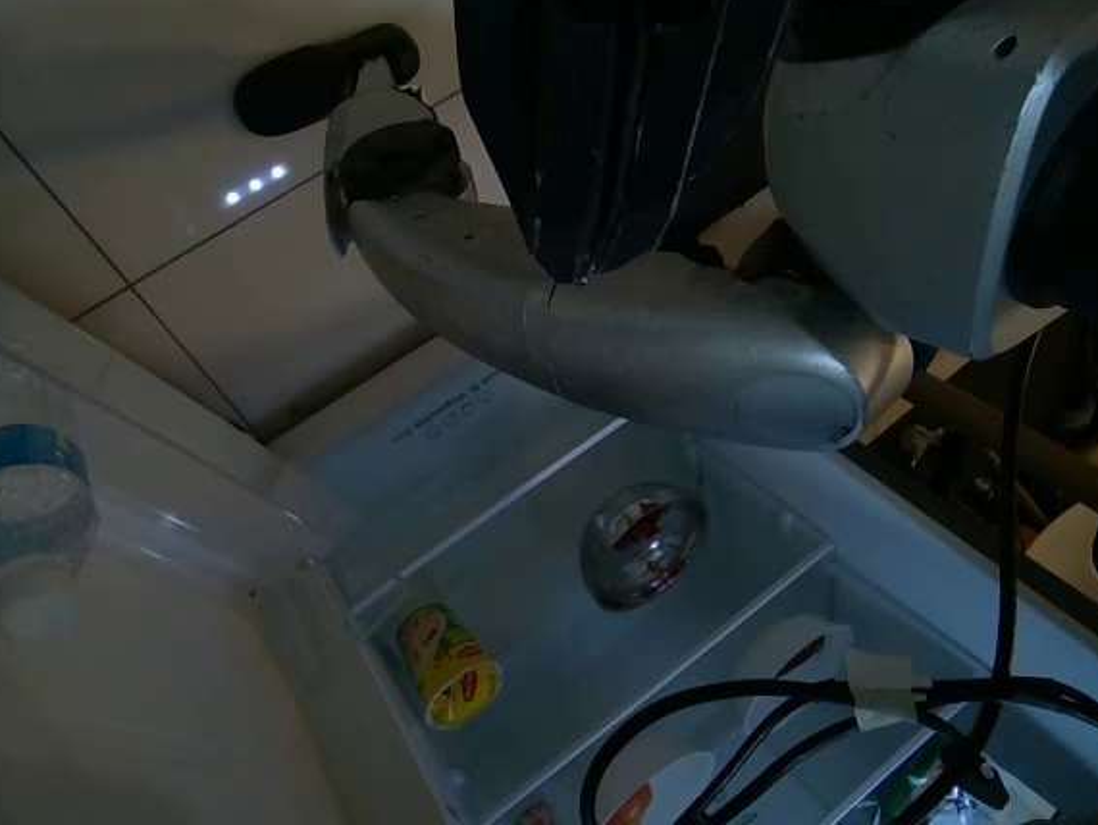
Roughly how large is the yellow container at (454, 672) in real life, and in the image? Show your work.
Real span ≈ 11.2 cm
Endpoints: (430, 606), (472, 718)
Apparent span = √((472 - 430)² + (718 - 606)²) = 120 px
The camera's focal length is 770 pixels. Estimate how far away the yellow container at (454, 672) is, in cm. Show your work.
Depth = focal length × real span / apparent span = 770 × 11.2 / 120 = 71.9 cm
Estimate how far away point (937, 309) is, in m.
0.260
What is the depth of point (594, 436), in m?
0.764
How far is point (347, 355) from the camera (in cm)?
89.6
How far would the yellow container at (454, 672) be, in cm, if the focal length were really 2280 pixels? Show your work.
Depth = focal length × real span / apparent span = 2280 × 11.2 / 120 = 212.8 cm
